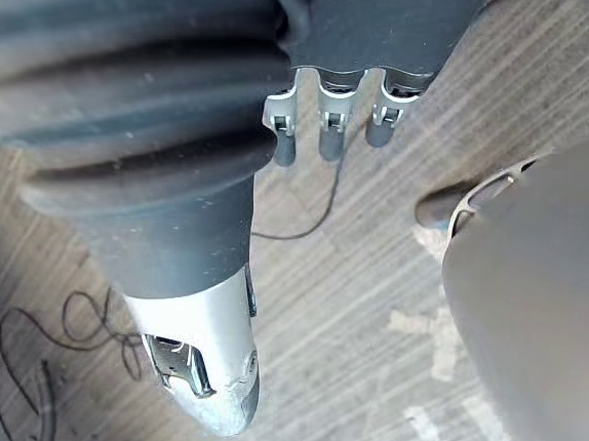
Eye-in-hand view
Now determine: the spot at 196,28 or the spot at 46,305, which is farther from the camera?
spot at 46,305

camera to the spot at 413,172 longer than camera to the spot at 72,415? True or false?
False

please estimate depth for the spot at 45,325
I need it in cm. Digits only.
100.5

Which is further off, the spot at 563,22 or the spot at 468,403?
spot at 468,403

